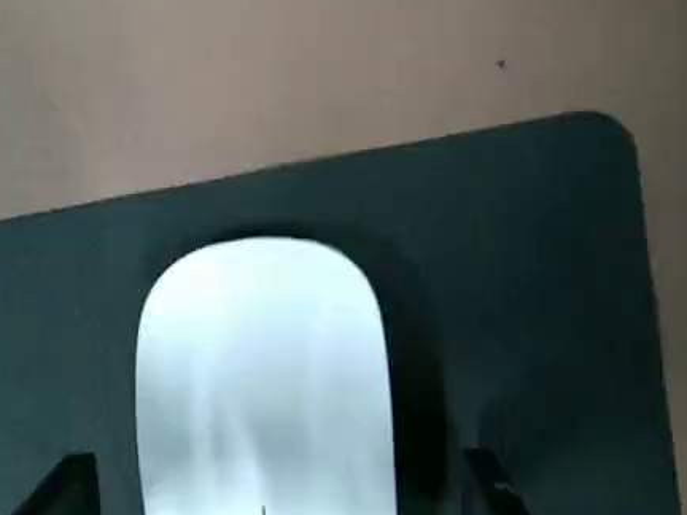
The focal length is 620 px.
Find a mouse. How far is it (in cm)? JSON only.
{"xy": [264, 428], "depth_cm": 14.3}
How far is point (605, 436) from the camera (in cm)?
14.9
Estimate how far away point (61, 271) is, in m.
0.160
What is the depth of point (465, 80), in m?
0.144
